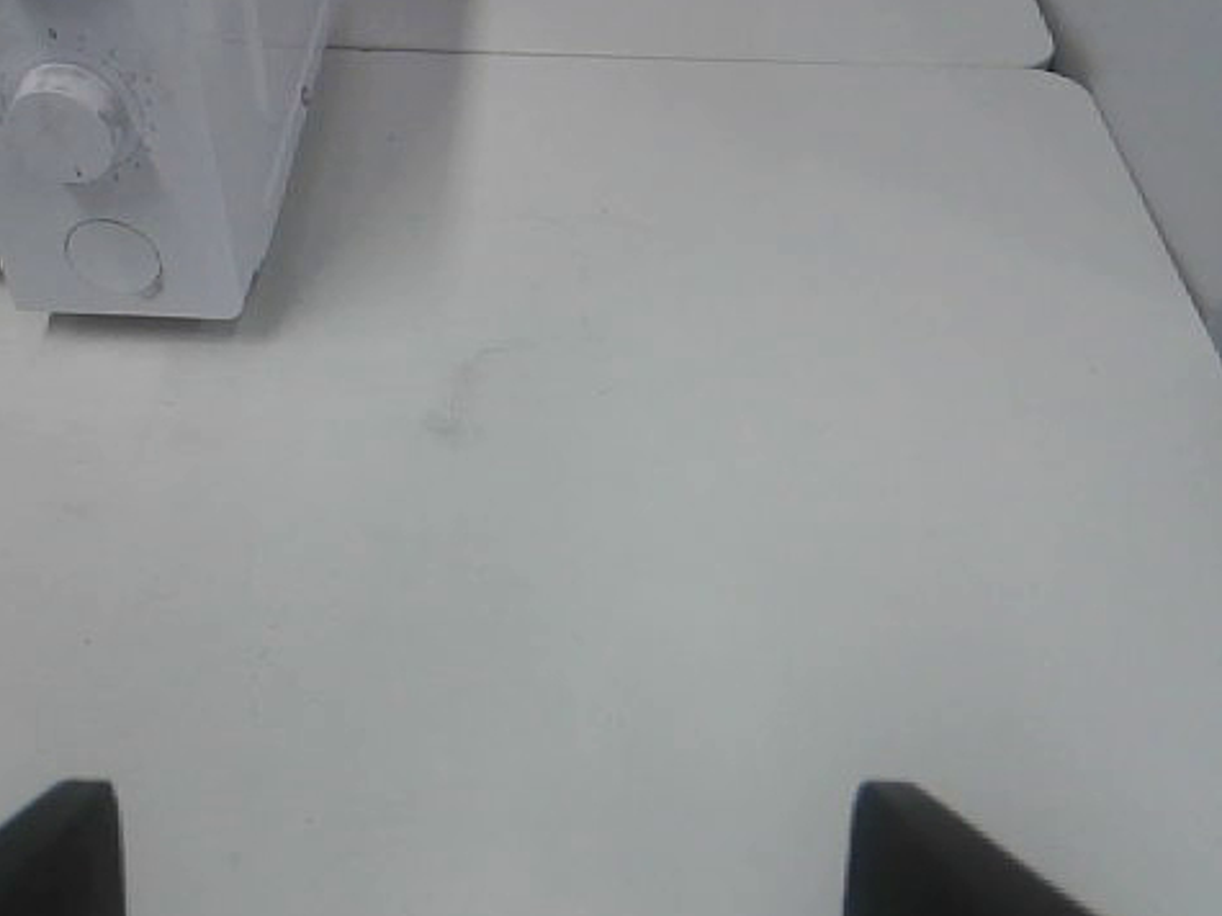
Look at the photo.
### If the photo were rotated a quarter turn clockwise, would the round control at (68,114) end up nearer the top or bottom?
top

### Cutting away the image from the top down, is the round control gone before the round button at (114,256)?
yes

